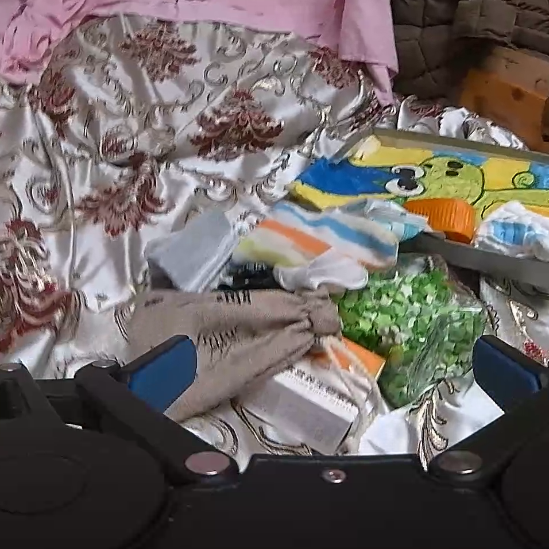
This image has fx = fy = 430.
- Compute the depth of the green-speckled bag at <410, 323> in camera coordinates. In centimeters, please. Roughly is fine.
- 34 cm.
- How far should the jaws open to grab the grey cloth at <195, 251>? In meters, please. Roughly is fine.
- 0.05 m.
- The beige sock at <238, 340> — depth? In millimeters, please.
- 263 mm.
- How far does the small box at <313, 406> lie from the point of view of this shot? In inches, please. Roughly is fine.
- 10 in.
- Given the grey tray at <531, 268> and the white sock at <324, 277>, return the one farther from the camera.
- The grey tray.
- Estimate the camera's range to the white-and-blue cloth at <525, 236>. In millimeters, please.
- 419 mm.
